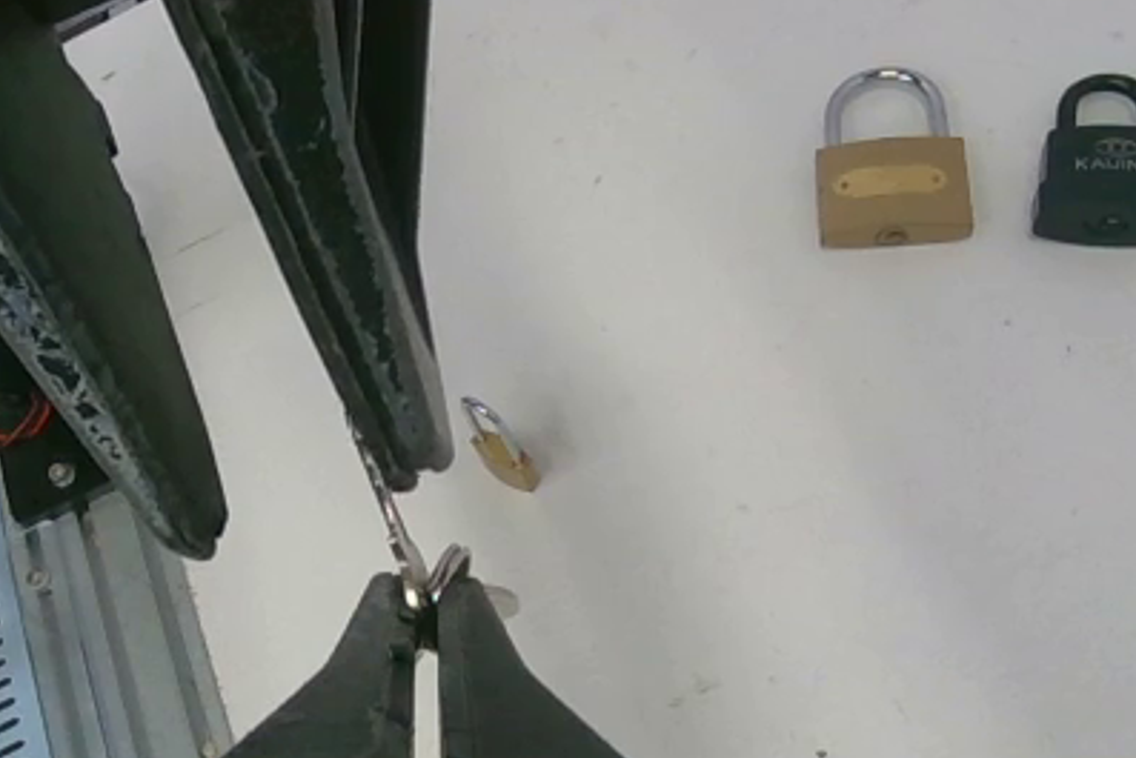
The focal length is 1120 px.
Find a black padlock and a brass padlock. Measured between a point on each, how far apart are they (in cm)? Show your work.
Black padlock: pixel (1108, 193), depth ≈ 47.9 cm
Brass padlock: pixel (891, 193), depth ≈ 51.4 cm
Offset in the image plane ≈ 8.2 cm
Depth offset = 51.4 - 47.9 = 3.5 cm
Distance = √(offset in the image plane² + depth offset²) = √(8.2² + 3.5²) = 8.9 cm
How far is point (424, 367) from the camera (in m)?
0.121
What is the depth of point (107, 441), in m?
0.115
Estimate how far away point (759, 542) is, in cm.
48.5
